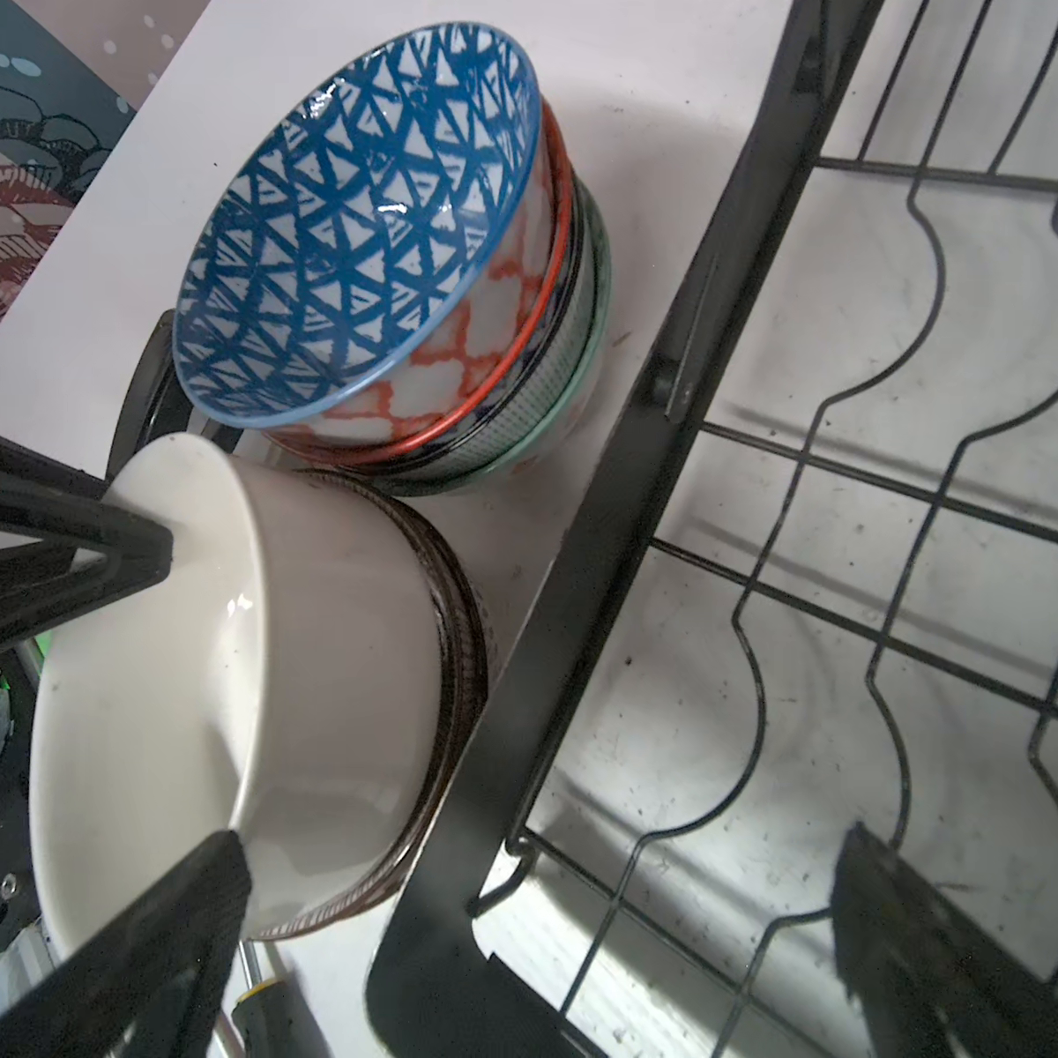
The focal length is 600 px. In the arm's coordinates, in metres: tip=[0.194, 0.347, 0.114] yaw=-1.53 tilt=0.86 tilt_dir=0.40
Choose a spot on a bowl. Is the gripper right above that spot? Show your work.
Bowl: at (381, 218)
Going straight down, the gripper lands at: (657, 796)
Error right in the image ≈ -0.070 m
Error up in the image ≈ 0.175 m
Image right, in the arm's axes = (cos(yaw), sin(yaw)) = (cos(-1.53), sin(-1.53)) = (0.041, -0.999)
Image up, in the arm's axes = (-sin(yaw), cos(yaw)) = (0.999, 0.041)
Move = error right × image right + error up × image up = -0.070 × (0.041, -0.999) + 0.175 × (0.999, 0.041) = (0.172, 0.077) m
New position = tip + move = (0.194, 0.347) + (0.172, 0.077) = (0.366, 0.424) m
Distance to move = √(0.172² + 0.077²) = 0.188 m
Lined up (within 0.02 m)? 0.188 ≥ 0.02, so no
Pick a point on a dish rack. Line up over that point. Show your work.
Dish rack: at (927, 747)
Going straight down, the gripper lands at: (657, 796)
Error right in the image ≈ 0.075 m
Error up in the image ≈ 0.013 m
Image right, in the arm's axes = (cos(yaw), sin(yaw)) = (cos(-1.53), sin(-1.53)) = (0.041, -0.999)
Image up, in the arm's axes = (-sin(yaw), cos(yaw)) = (0.999, 0.041)
Move = error right × image right + error up × image up = 0.075 × (0.041, -0.999) + 0.013 × (0.999, 0.041) = (0.016, -0.074) m
New position = tip + move = (0.194, 0.347) + (0.016, -0.074) = (0.210, 0.273) m
Distance to move = √(0.016² + (-0.074)²) = 0.076 m
Lined up before moving (within 0.02 m)? 0.076 ≥ 0.02, so no
